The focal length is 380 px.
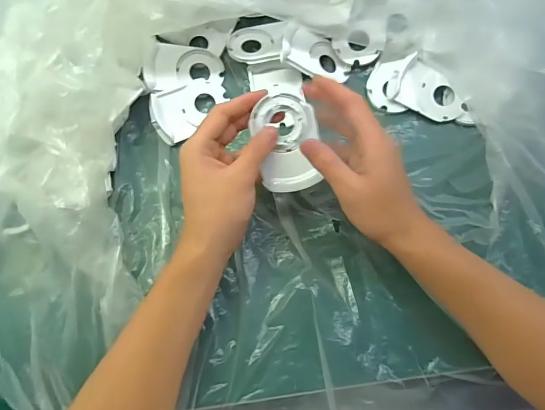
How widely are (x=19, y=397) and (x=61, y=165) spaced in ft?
0.66

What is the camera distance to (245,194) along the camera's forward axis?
1.015 feet

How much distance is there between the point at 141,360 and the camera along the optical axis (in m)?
0.30

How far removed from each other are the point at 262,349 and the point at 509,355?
0.671ft

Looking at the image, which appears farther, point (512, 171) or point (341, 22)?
point (341, 22)

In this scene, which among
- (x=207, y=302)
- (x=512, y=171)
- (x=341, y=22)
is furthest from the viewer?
(x=341, y=22)

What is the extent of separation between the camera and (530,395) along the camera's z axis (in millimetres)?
310

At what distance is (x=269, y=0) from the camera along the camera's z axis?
1.200 feet

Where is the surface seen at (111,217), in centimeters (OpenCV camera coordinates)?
(-15.0, 1.2, 36.3)

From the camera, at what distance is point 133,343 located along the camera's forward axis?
0.30 metres

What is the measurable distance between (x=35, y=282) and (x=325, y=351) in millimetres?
266

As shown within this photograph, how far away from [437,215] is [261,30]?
0.28 m

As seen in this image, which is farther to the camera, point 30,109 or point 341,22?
point 341,22

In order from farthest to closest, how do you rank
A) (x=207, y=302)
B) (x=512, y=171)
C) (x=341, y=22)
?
(x=341, y=22) → (x=512, y=171) → (x=207, y=302)

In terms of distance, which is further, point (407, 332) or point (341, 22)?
point (341, 22)

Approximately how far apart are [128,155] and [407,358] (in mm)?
340

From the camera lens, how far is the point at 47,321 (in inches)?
13.30

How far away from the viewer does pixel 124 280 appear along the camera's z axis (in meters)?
0.36

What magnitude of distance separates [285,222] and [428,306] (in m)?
0.15

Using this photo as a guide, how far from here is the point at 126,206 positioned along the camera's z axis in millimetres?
392

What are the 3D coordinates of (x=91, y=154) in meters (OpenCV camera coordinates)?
(-0.164, -0.045, 0.353)

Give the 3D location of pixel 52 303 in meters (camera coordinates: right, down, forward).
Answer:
(-0.191, 0.086, 0.338)

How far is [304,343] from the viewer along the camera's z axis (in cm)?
34.6
